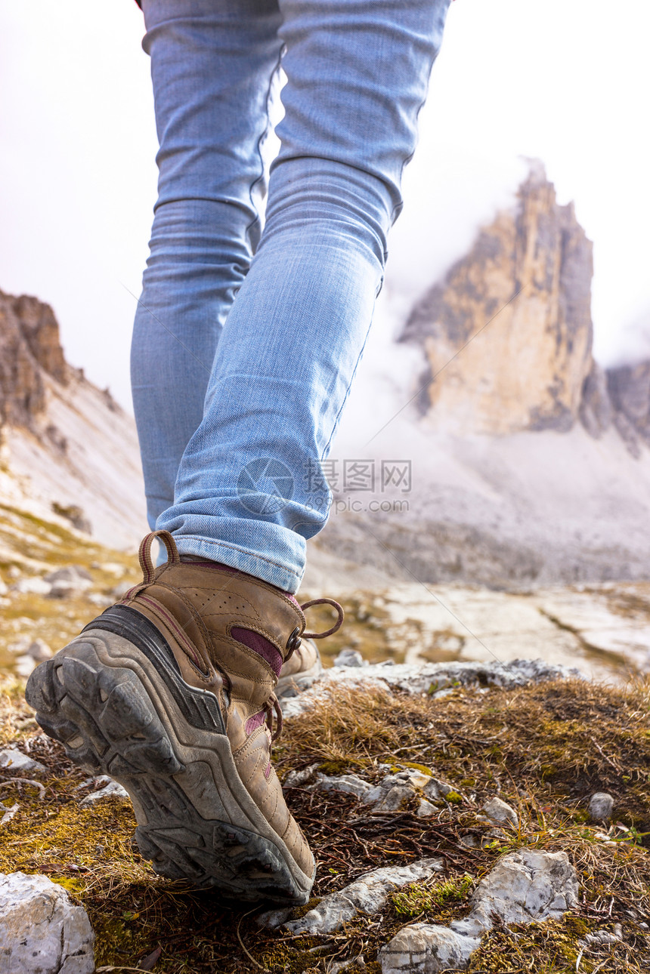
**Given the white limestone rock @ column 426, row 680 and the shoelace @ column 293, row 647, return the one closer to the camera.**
The shoelace

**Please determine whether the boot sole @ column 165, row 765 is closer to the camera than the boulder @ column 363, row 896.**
Yes

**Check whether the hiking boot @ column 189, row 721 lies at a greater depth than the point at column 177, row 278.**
No

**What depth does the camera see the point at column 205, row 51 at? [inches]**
27.6 in

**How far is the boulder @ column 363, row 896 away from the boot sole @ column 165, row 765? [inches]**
7.7 in

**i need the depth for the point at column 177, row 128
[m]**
0.719 m

